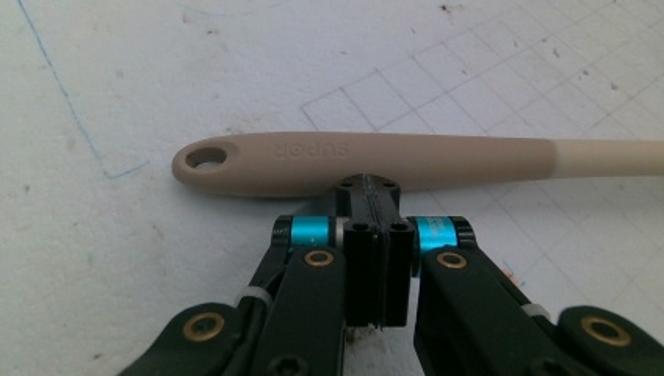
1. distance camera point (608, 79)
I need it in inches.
6.3 in
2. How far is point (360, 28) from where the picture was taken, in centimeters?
15.7 cm
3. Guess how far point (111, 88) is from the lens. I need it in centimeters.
12.6 cm
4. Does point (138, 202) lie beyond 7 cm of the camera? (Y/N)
Y
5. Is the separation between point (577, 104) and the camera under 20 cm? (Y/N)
Y
